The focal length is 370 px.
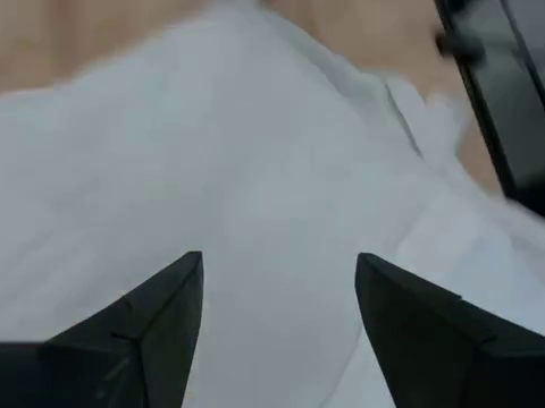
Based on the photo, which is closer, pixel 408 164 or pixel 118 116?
pixel 118 116

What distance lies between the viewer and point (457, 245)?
28.0 cm

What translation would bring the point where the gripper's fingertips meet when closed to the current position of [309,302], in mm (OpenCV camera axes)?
(16, 38, 109)

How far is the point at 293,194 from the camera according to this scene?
238 millimetres

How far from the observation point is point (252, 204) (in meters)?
0.224

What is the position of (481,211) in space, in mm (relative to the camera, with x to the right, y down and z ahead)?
(169, 6, 303)

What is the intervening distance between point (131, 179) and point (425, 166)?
0.718ft

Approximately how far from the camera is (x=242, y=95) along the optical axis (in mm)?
247

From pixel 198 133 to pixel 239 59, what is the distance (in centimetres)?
6.8

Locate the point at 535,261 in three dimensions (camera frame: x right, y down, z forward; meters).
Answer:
(0.210, 0.046, 0.301)

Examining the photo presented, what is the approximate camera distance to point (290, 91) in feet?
0.864

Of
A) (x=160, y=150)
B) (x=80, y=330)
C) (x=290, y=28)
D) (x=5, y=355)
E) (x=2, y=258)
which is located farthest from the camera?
(x=290, y=28)

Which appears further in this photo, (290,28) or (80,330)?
(290,28)

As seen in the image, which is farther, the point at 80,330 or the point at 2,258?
the point at 2,258

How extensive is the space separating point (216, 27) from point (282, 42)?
0.050 meters

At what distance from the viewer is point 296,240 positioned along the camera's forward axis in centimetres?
22.8

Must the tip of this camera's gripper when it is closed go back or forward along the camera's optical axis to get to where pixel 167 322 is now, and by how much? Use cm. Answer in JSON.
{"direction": "back", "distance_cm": 4.0}

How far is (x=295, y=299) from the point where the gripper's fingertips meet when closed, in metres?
0.112

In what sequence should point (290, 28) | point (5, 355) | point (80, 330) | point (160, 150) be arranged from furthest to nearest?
1. point (290, 28)
2. point (160, 150)
3. point (80, 330)
4. point (5, 355)

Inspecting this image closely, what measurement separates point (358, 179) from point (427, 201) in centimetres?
6.2

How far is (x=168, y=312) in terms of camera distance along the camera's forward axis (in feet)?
0.232

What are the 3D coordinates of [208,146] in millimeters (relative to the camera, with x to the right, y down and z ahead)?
(-40, -35, 225)

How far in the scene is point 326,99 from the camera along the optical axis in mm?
275

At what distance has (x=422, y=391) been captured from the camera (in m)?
0.075

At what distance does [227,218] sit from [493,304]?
20.6 centimetres

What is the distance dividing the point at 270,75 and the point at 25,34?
15.1cm

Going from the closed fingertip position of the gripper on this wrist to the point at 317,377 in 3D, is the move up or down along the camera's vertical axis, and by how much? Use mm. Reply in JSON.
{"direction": "down", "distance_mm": 78}
